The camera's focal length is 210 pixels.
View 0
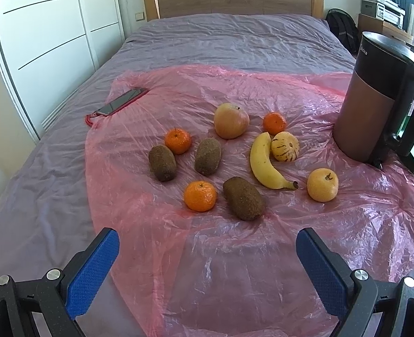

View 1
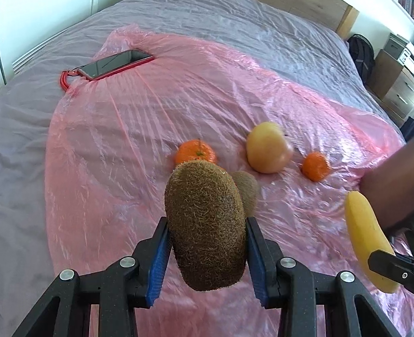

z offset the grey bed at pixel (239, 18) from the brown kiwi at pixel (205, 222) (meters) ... 0.74
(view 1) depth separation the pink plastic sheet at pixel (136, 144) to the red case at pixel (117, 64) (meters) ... 0.11
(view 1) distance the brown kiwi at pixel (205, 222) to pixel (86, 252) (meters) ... 0.13
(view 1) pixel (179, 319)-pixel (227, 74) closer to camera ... pixel (179, 319)
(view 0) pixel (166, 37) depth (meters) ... 1.08
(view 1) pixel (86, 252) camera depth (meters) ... 0.15
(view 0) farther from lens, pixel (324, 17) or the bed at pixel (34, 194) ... pixel (324, 17)
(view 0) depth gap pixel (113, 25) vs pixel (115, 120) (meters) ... 0.85
